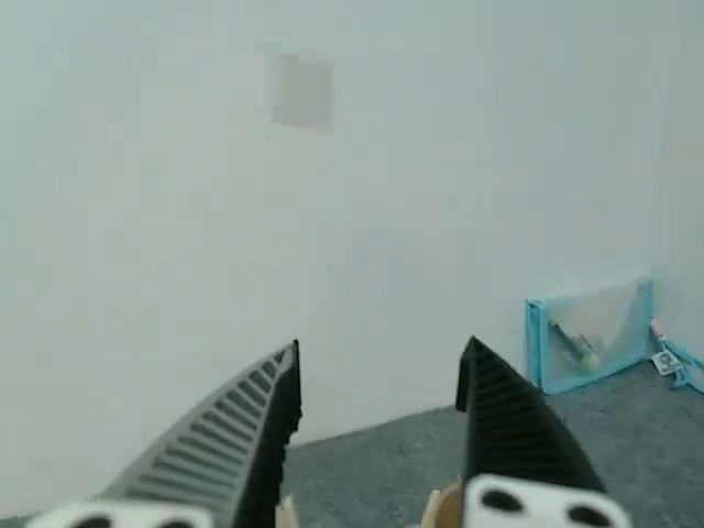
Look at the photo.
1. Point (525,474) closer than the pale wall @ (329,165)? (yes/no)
yes
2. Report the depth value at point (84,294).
42.0 centimeters.
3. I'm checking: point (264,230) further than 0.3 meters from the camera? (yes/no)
yes
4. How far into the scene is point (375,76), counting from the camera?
It's about 44.0 centimeters away.
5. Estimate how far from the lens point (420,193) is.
Depth: 50.7 centimeters.
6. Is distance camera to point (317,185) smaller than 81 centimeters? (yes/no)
yes
